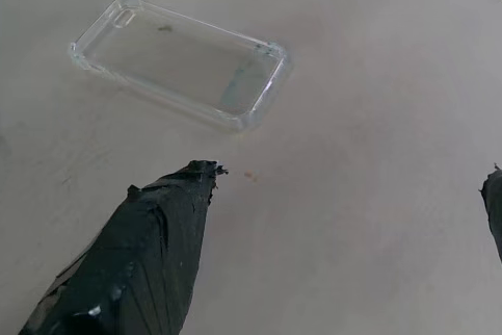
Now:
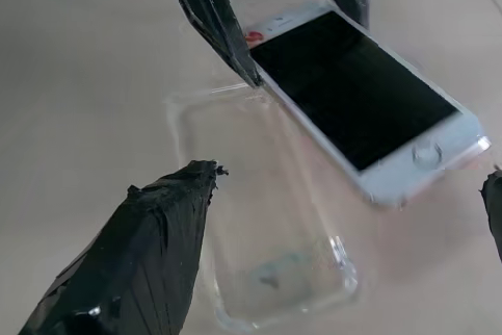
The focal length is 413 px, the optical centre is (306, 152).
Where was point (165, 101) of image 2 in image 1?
out of view
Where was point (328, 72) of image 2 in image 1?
out of view
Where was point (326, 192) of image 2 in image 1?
out of view
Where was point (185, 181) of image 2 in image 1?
on the gripper
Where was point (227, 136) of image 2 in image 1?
out of view
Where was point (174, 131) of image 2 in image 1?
out of view
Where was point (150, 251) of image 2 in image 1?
on the gripper
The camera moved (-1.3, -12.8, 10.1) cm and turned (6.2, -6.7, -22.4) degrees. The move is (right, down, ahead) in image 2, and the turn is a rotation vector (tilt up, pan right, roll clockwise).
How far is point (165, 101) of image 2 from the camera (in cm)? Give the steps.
Same point in image 1: out of view, so can't triangulate
Estimated depth ≈ 22.6 cm
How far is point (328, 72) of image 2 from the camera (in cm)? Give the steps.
Same point in image 1: out of view, so can't triangulate
Estimated depth ≈ 19.0 cm
